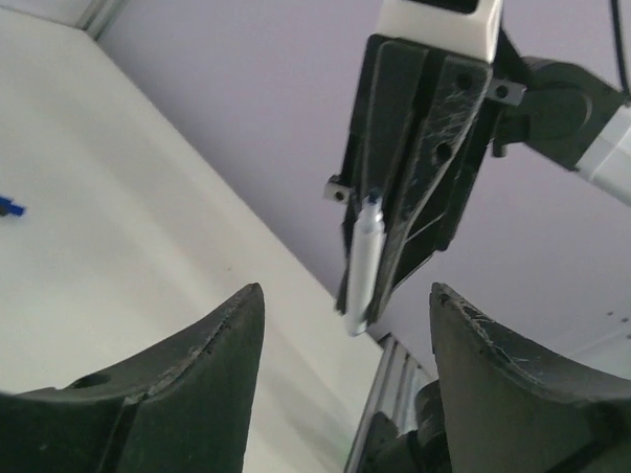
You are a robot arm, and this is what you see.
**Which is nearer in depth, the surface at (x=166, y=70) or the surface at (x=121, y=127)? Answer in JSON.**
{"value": "surface at (x=121, y=127)"}

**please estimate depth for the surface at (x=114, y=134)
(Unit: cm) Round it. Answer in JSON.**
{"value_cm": 60}

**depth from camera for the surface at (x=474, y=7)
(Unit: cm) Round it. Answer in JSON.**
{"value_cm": 19}

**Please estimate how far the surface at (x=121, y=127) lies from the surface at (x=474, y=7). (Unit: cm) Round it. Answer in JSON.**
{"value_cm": 54}

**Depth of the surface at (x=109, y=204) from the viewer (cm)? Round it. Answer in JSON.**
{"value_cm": 50}

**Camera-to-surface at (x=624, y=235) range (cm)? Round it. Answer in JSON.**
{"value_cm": 64}

